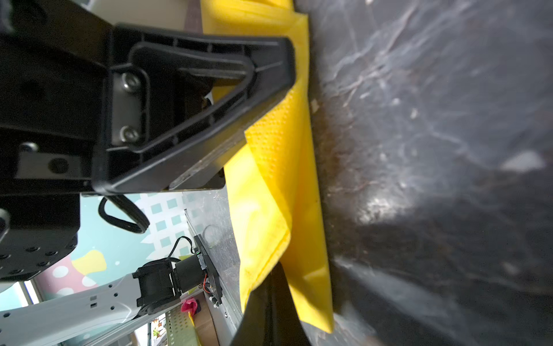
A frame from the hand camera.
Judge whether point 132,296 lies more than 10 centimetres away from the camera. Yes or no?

yes

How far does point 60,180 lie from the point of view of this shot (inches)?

3.1 inches

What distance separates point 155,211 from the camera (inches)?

26.4 inches

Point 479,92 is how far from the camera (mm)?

38 millimetres

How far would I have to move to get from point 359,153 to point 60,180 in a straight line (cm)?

11.6 centimetres

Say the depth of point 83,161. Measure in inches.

3.2 inches

